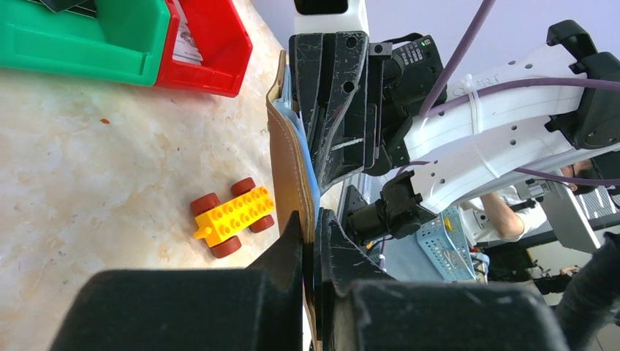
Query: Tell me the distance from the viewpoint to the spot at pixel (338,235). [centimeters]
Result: Depth: 11.3 cm.
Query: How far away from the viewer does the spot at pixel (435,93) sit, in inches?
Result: It's 11.8 in away.
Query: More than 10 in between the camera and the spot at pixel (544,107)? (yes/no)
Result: Yes.
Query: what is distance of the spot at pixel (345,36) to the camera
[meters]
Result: It's roughly 0.223 m from the lens.
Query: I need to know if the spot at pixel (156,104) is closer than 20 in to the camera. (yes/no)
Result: Yes.
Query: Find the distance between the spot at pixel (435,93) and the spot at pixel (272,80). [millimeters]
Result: It comes to 345 mm.
